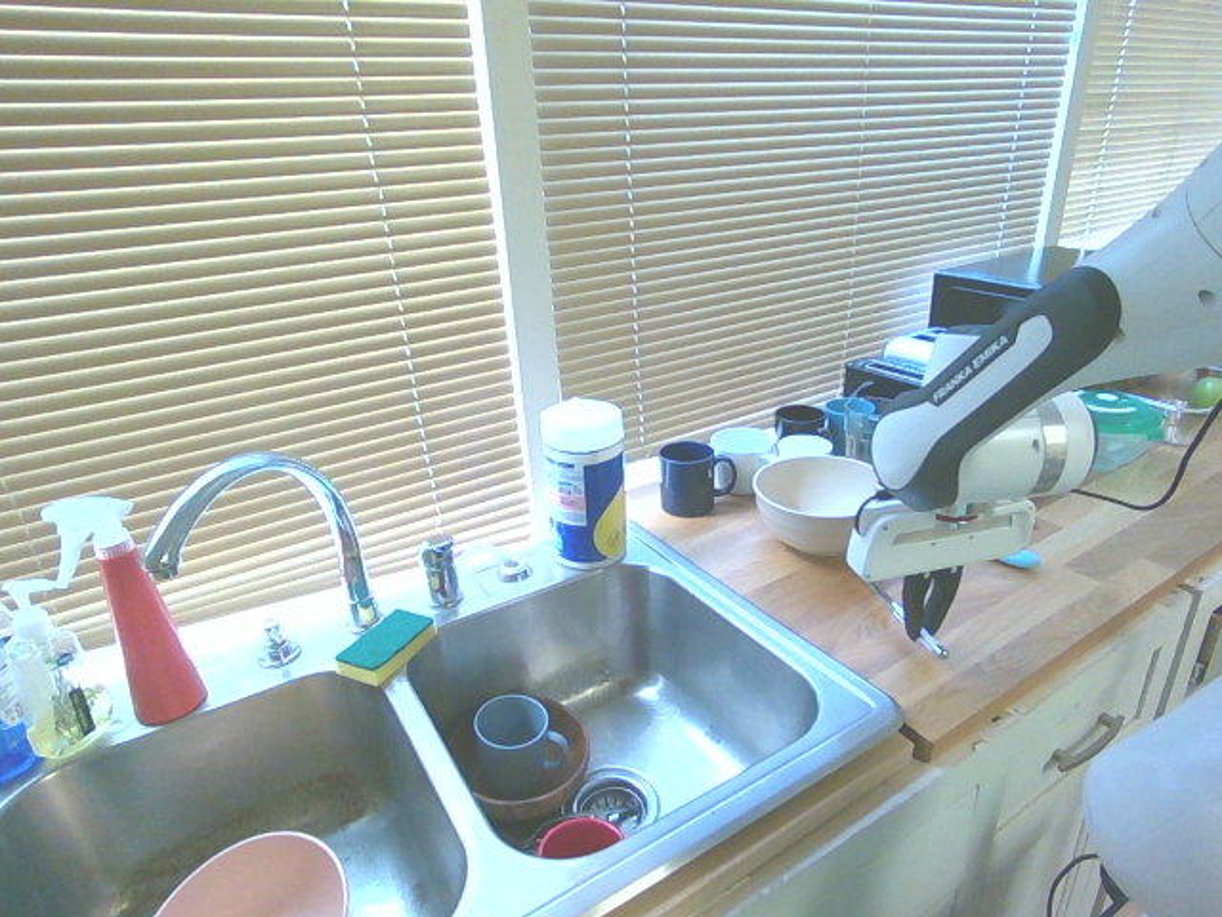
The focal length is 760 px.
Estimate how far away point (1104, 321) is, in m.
0.454
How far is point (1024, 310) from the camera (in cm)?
50.1
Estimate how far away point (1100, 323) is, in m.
0.455
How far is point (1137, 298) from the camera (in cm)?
44.5
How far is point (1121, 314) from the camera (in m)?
0.450
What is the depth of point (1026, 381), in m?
0.500
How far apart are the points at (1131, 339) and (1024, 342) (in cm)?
6.2
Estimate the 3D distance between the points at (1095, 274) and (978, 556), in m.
0.401
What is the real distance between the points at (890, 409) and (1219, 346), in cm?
23.0
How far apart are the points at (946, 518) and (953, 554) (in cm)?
5.5
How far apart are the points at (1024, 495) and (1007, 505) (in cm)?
14.0
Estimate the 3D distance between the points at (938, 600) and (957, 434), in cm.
33.3
